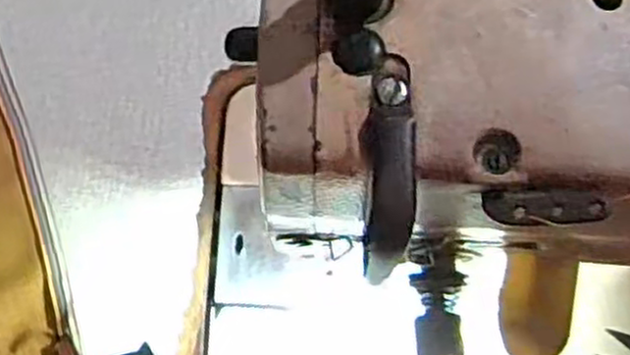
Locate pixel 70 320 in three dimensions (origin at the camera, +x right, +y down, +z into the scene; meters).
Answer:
(-0.122, 0.071, 0.380)

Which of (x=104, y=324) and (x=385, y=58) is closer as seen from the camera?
(x=385, y=58)

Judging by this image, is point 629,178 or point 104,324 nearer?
point 629,178

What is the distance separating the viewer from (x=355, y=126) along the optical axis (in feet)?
0.611

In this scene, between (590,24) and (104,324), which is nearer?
(590,24)

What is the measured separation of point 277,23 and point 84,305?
0.239m

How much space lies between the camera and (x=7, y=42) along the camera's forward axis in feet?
1.415

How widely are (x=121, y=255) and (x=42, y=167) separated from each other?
0.065 m

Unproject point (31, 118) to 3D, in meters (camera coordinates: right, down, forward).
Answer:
(-0.154, -0.032, 0.419)

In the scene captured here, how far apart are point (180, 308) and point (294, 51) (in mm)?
227

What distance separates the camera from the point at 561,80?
191 millimetres

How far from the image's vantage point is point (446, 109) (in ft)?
0.616

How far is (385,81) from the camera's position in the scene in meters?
0.189

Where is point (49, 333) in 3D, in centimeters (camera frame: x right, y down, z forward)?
(-13.1, 7.8, 37.8)

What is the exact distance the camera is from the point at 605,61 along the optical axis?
192mm

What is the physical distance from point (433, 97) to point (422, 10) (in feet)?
0.081

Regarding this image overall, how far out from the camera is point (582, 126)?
188 mm

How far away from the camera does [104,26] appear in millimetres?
439

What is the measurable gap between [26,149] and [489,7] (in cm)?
29.5

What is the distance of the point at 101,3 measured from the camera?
1.456ft
